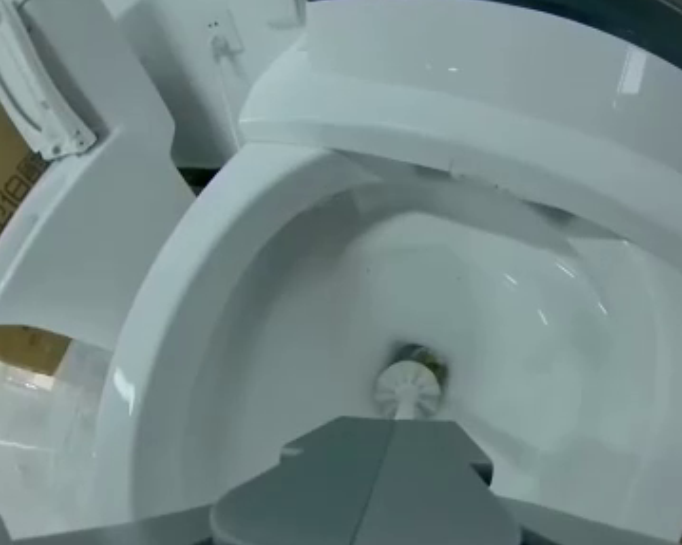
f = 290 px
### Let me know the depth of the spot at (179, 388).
Around 17.0 centimeters.

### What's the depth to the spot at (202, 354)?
Close to 19.2 centimeters.

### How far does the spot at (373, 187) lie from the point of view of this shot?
Close to 26.9 centimeters.

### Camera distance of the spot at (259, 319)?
It's roughly 24.9 centimeters from the lens.

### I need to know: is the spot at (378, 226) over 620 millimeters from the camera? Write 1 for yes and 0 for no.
0

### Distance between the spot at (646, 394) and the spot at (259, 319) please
28.5 centimeters or so.

